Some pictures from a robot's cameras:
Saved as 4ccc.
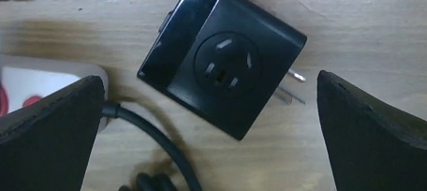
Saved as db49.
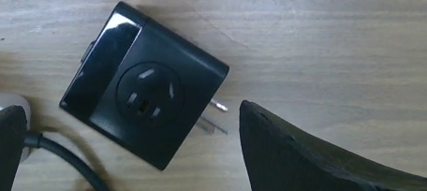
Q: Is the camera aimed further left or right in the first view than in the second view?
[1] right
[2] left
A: 2
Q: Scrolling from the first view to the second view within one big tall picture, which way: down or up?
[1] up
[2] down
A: 1
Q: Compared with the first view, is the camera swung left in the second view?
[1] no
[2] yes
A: 1
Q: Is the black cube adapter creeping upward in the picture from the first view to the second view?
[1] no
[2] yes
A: 1
